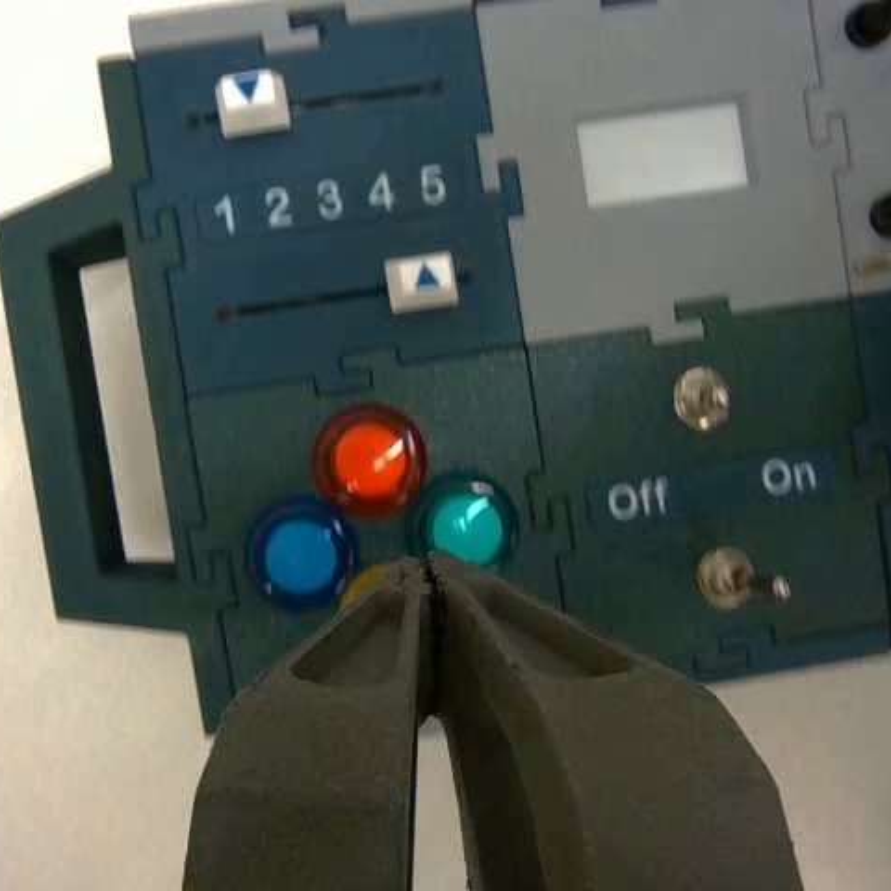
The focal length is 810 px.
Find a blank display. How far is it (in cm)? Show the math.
Position in the image: (665, 153)
Opposite edges: (582, 166), (742, 143)
Apparent size = √((742 - 582)² + (166 - 143)²) = 162 px
Real size ≈ 4.9 cm
Distance from the camera = focal length · real size / apparent size = 810 · 4.9 / 162 = 24.5 cm
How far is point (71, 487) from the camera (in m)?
0.23
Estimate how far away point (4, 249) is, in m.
0.23
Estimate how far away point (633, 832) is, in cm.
6.9
